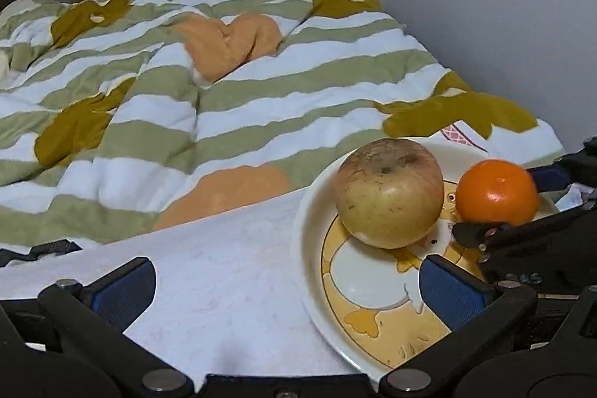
> width of the apple? Answer in m.
0.070
> I'm wondering how far the apple seen at (391, 193) is from the orange seen at (497, 193). Answer in m.
0.072
> Depth estimate for the plate, please. Answer in m.
0.237
